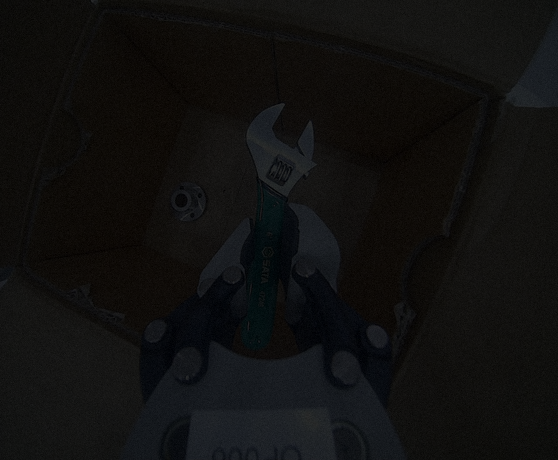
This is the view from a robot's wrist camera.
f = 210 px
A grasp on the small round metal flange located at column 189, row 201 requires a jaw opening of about 0.049 metres.
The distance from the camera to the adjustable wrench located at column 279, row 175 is 0.120 metres.
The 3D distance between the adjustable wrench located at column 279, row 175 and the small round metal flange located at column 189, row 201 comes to 0.199 metres.
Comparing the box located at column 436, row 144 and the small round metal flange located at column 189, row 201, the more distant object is the small round metal flange.
